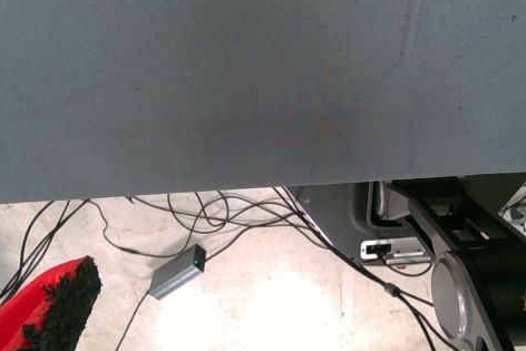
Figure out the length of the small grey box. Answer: Around 0.24 m.
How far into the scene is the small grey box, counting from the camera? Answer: Around 1.40 m.
